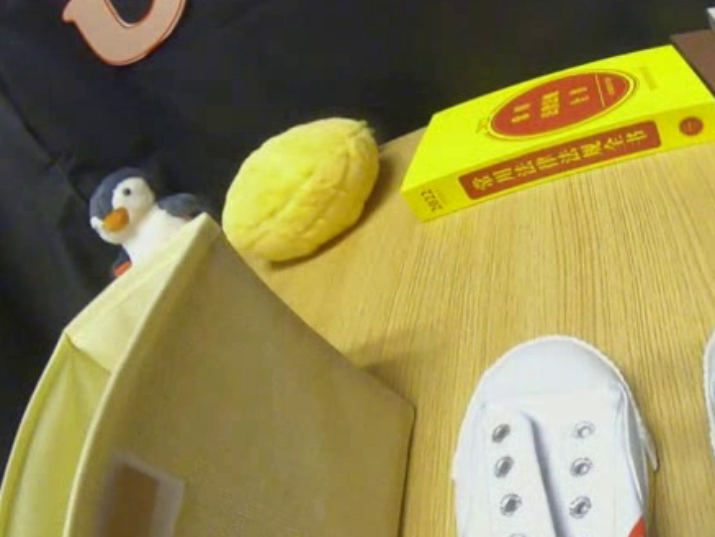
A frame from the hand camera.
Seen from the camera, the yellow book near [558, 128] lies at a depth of forty centimetres.
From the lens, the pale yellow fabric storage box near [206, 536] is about seventeen centimetres away.
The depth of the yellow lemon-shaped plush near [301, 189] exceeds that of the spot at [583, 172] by ten centimetres.
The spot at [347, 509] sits twenty-three centimetres from the camera.
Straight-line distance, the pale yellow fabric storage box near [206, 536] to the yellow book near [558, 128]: thirty-nine centimetres.
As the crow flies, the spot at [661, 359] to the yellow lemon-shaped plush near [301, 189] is thirty-seven centimetres.
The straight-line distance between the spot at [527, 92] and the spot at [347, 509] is forty-seven centimetres.
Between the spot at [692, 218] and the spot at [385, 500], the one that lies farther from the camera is the spot at [692, 218].
